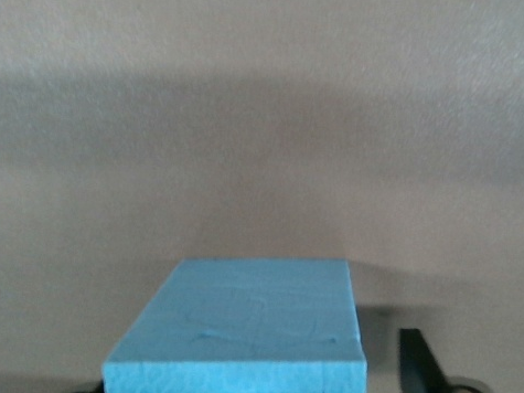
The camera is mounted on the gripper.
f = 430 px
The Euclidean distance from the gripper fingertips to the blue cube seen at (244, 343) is 7 cm.
